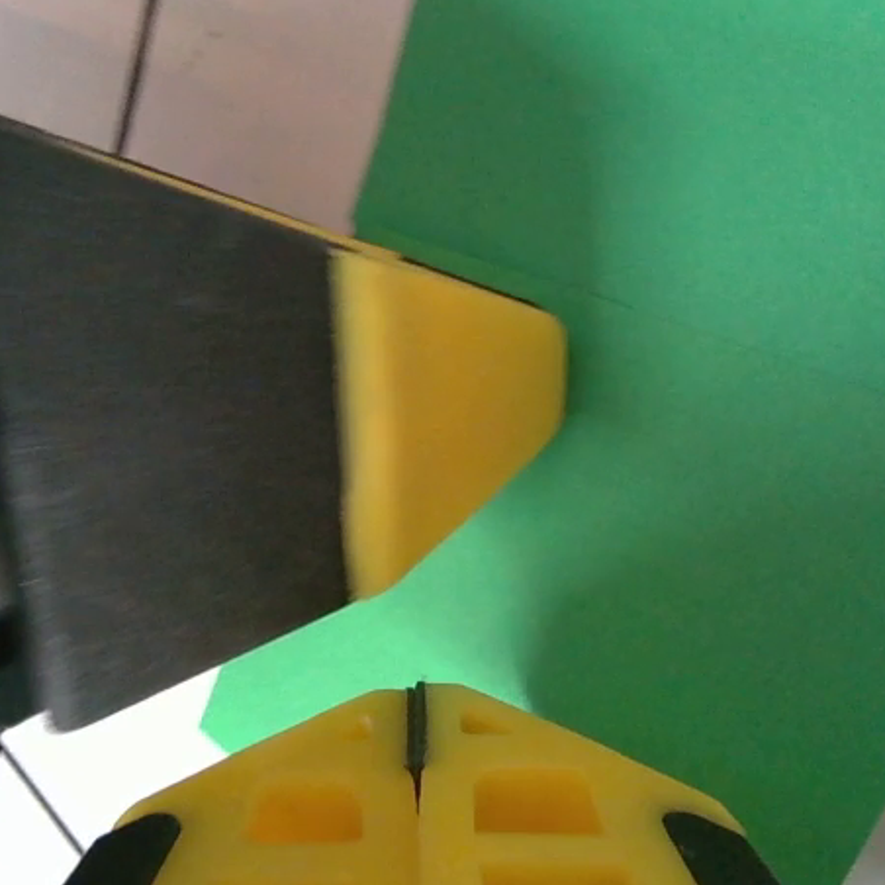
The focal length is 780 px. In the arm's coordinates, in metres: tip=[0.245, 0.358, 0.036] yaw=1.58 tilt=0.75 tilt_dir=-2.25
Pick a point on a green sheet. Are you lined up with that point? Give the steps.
Green sheet: pixel (750, 175)
Spot straight below the gripper: (511, 681)
Error right in the image: about 0.035 m
Error up in the image: about 0.065 m
Image right, in the arm's axes = (cos(yaw), sin(yaw)) = (cos(1.58), sin(1.58)) = (-0.009, 1.000)
Image up, in the arm's axes = (-sin(yaw), cos(yaw)) = (-1.000, -0.009)
Move = error right * image right + error up * image up = 0.035 * (-0.009, 1.000) + 0.065 * (-1.000, -0.009) = (-0.065, 0.034) m
Target = tip + move = (0.245, 0.358) + (-0.065, 0.034) = (0.180, 0.392) m
Distance to move = sqrt((-0.065)^2 + 0.034^2) = 0.073 m
Lined up (within 0.02 m)? 0.073 >= 0.02, so no
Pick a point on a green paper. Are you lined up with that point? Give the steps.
Green paper: pixel (746, 574)
Spot straight below the gripper: (511, 681)
Error right in the image: about 0.032 m
Error up in the image: about 0.018 m
Image right, in the arm's axes = (cos(yaw), sin(yaw)) = (cos(1.58), sin(1.58)) = (-0.009, 1.000)
Image up, in the arm's axes = (-sin(yaw), cos(yaw)) = (-1.000, -0.009)
Move = error right * image right + error up * image up = 0.032 * (-0.009, 1.000) + 0.018 * (-1.000, -0.009) = (-0.018, 0.032) m
Target = tip + move = (0.245, 0.358) + (-0.018, 0.032) = (0.227, 0.390) m
Distance to move = sqrt((-0.018)^2 + 0.032^2) = 0.037 m
Lined up (within 0.02 m)? 0.037 >= 0.02, so no
